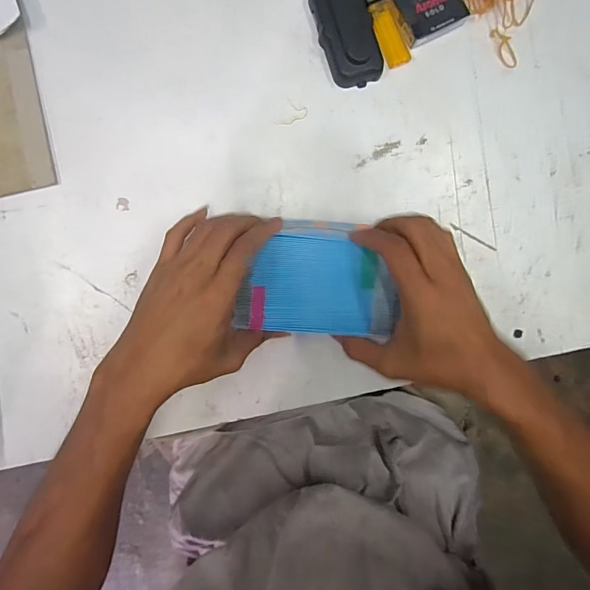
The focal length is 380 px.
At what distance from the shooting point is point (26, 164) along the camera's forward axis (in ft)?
1.150

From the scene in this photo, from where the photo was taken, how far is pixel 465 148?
369 millimetres

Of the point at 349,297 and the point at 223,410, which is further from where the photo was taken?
the point at 223,410

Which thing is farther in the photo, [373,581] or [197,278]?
[373,581]

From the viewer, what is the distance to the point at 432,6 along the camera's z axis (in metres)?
0.337

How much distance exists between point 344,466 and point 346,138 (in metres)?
0.331

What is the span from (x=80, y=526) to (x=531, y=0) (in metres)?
0.609

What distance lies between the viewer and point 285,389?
39.1 centimetres

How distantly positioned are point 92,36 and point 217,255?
0.910 feet

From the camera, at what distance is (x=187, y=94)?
35.0 cm

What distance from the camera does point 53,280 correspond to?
368 millimetres

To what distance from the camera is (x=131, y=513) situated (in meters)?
1.135

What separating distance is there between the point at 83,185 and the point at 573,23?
522 mm

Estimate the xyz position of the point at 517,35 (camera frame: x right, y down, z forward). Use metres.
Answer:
(0.229, -0.268, 0.360)

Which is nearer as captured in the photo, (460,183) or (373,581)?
(373,581)

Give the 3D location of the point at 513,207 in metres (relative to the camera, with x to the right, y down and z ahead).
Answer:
(0.218, -0.090, 0.378)

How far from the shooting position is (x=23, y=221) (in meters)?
0.357

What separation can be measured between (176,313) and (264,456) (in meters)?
0.229

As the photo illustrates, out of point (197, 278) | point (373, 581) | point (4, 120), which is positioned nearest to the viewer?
point (197, 278)

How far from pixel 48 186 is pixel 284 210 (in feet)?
0.772

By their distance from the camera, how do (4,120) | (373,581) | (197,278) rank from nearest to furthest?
1. (197,278)
2. (373,581)
3. (4,120)

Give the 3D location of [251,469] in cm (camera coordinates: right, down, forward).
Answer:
(-4.7, 17.8, 42.9)

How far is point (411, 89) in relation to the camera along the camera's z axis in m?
0.361
